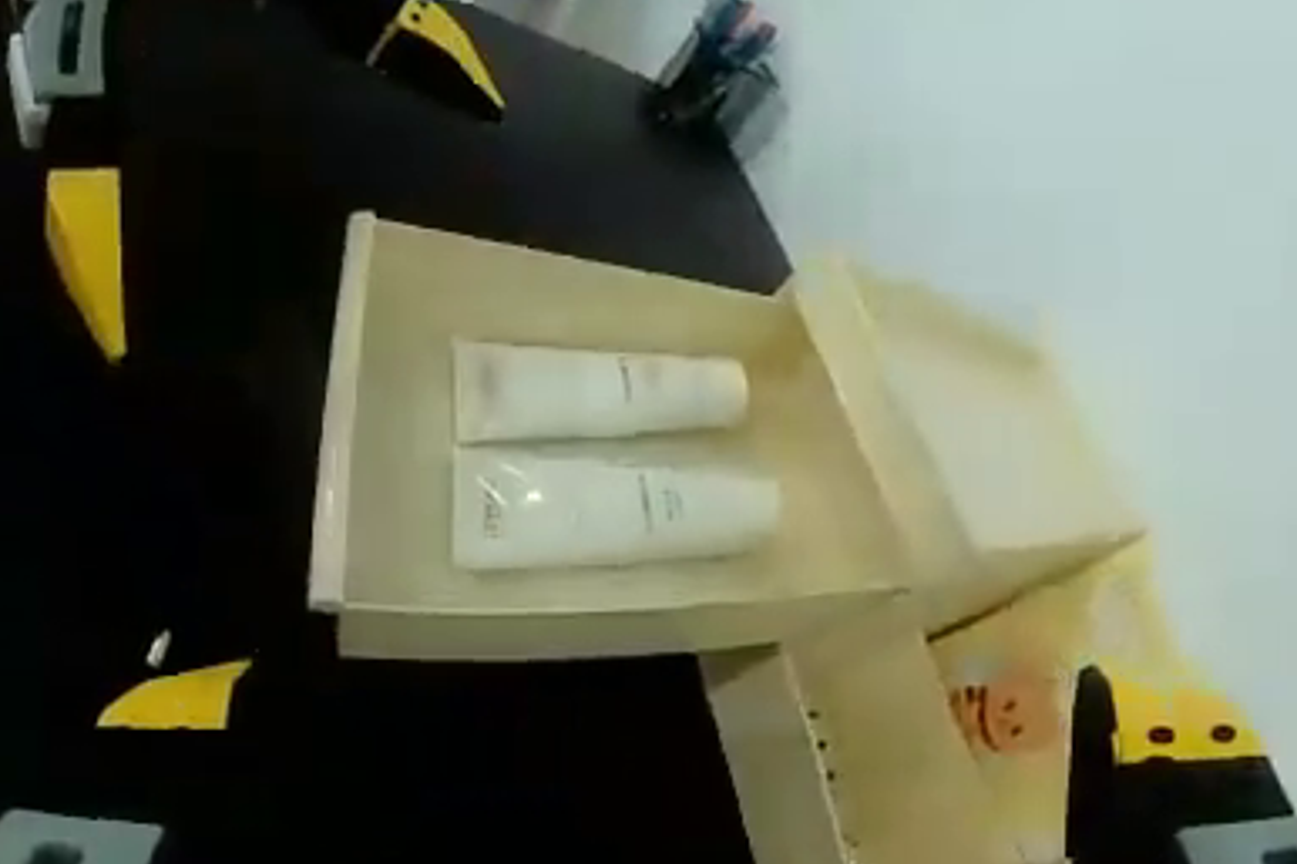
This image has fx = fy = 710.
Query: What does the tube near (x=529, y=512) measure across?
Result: About 3.4 centimetres across.
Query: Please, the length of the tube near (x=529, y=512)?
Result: 11.3 centimetres, roughly.
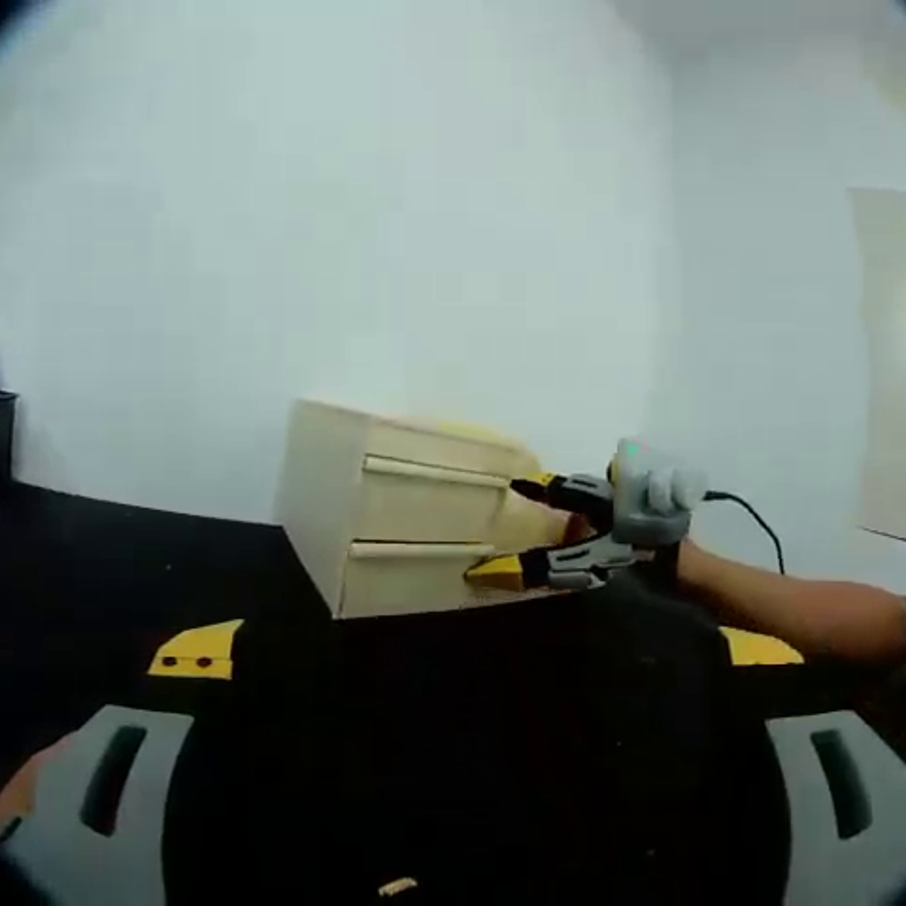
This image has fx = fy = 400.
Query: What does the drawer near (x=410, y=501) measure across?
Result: About 5.6 centimetres across.
